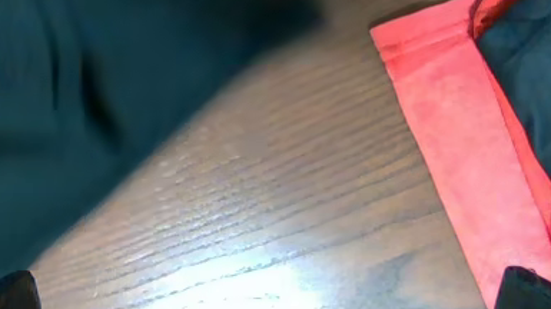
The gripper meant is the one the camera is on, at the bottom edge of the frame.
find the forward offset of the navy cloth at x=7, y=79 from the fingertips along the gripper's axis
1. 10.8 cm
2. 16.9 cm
2
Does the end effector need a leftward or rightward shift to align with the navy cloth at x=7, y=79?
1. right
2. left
2
